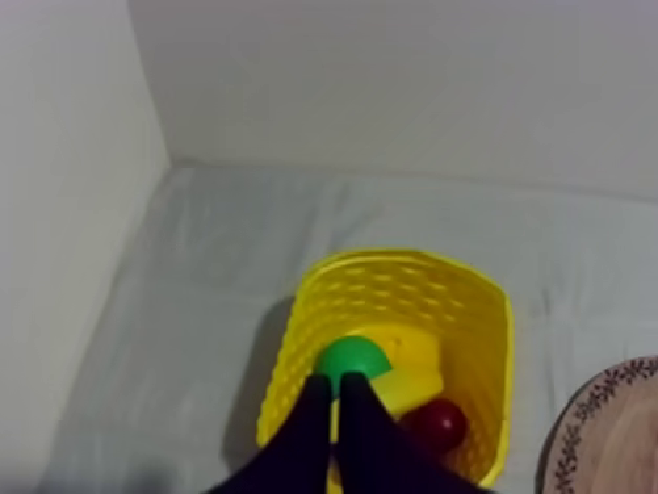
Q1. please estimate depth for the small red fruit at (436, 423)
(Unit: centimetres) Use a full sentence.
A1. From where the picture was taken, the small red fruit at (436, 423) is about 40.6 centimetres away.

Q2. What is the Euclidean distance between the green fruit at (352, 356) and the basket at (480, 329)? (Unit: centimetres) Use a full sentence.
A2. The estimated distance from the basket at (480, 329) to the green fruit at (352, 356) is 12.2 centimetres.

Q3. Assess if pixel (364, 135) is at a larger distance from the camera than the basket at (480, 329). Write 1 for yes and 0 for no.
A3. 1

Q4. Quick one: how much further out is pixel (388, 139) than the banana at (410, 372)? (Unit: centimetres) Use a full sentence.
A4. In this image, pixel (388, 139) is behind the banana at (410, 372) by roughly 17.1 centimetres.

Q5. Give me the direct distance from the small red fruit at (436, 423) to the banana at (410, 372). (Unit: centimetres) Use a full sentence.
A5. The distance of the small red fruit at (436, 423) from the banana at (410, 372) is about 7.1 centimetres.

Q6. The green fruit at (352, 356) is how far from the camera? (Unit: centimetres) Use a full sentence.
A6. Measured from the camera, the green fruit at (352, 356) is 45.1 centimetres away.

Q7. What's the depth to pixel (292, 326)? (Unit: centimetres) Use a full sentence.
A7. By my estimate, pixel (292, 326) is 42.7 centimetres from the camera.

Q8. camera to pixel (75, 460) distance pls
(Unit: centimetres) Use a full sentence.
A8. The image puts pixel (75, 460) at a depth of 43.9 centimetres.

